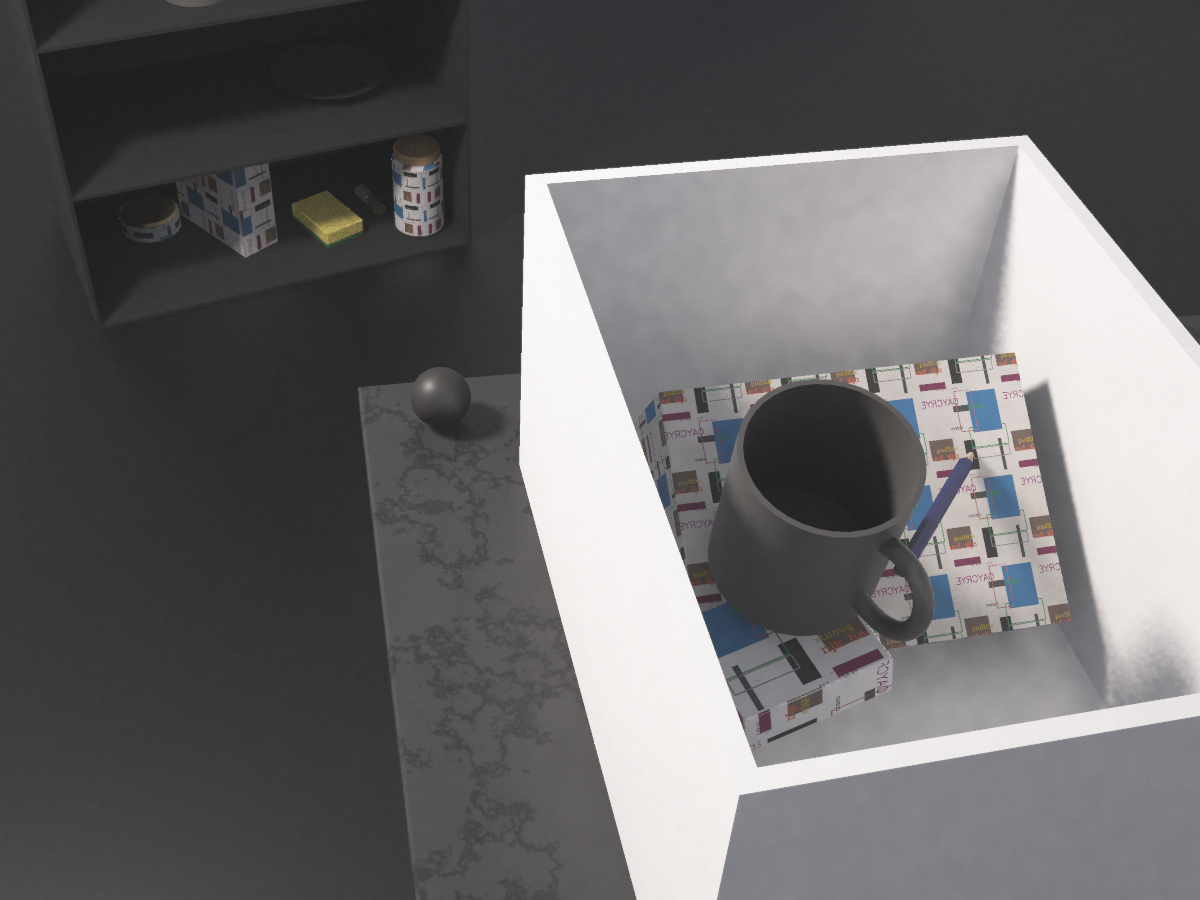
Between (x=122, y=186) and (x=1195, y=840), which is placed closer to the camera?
(x=1195, y=840)

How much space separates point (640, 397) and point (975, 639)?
0.822ft

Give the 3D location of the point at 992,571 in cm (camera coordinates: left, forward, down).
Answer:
(-21.7, 79.5, 6.7)

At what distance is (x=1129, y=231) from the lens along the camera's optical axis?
2282mm

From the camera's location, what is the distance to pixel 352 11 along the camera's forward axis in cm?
216.6

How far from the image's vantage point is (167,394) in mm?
1882

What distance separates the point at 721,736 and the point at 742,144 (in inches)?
78.50

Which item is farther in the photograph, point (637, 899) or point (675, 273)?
point (675, 273)

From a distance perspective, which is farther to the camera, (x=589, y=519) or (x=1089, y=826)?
(x=589, y=519)

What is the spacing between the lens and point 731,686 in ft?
2.32

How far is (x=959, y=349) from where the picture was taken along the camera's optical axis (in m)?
0.94

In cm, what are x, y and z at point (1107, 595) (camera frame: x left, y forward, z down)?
(-28.2, 79.9, 8.1)

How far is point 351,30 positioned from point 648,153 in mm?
517

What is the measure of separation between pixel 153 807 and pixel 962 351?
94.6cm

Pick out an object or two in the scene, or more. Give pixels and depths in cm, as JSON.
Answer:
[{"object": "mug", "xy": [823, 483], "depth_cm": 75.6}, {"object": "box", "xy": [795, 672], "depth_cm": 70.9}]

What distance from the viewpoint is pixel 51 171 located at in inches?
78.01

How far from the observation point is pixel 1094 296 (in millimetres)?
777

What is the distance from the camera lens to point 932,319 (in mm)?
918
